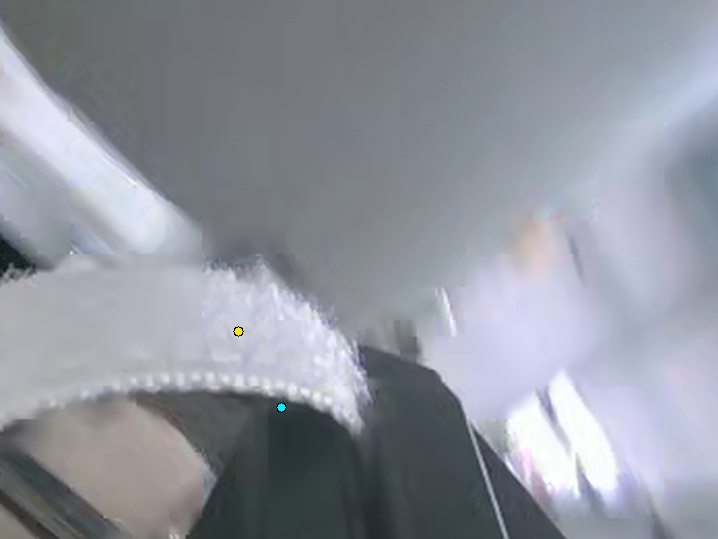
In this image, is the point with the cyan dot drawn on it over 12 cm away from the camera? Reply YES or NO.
NO
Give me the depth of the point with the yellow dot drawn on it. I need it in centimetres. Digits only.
6.9
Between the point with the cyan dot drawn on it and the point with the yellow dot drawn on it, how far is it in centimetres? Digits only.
0.8
